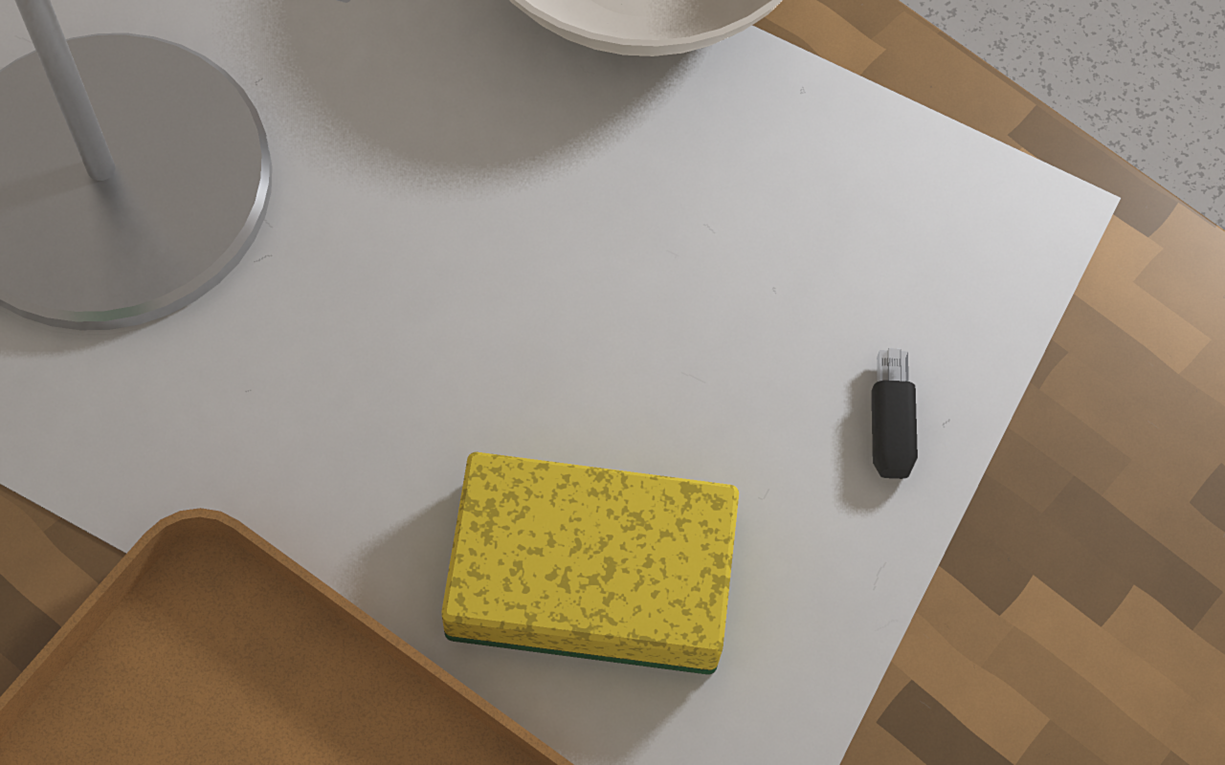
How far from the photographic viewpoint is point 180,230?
78.8 centimetres

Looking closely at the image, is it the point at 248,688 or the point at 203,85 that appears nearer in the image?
the point at 248,688

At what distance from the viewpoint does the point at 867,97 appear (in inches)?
33.16

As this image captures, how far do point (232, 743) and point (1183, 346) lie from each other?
0.414 metres

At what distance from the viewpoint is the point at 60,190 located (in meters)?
0.793

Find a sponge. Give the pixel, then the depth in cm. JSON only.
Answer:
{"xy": [591, 563], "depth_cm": 72.1}

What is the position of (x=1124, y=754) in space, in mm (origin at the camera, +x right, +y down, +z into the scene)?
(193, 141, 729)

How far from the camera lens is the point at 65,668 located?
0.724m

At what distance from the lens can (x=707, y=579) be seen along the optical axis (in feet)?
2.362

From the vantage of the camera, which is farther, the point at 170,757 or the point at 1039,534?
the point at 1039,534

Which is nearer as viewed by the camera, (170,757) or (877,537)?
(170,757)

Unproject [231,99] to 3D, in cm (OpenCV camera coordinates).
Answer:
(-16.1, -11.9, 81.4)

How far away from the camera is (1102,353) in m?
0.797

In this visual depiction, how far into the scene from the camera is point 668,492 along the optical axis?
73.3cm

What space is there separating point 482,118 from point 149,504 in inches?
8.58

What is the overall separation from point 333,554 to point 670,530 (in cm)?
13.2

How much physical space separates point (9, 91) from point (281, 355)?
0.545 ft

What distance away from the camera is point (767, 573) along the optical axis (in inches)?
29.61
